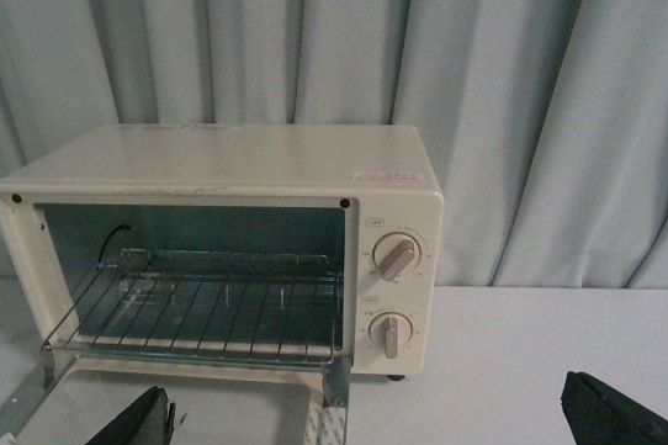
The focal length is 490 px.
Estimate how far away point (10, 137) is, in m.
0.54
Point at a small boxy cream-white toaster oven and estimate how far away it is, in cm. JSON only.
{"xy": [238, 268], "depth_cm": 58.1}
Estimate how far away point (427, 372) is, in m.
0.49
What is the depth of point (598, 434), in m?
0.09
